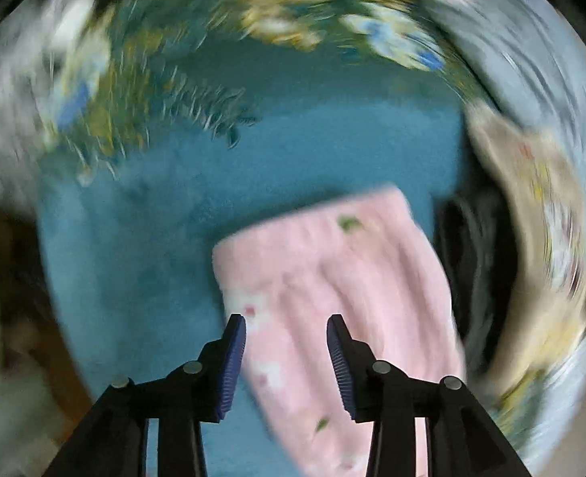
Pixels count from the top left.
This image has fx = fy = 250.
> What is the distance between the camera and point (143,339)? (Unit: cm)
19
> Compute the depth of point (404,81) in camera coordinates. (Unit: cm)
27
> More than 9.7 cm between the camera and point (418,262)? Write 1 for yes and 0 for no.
1
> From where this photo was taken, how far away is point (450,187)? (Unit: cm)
26
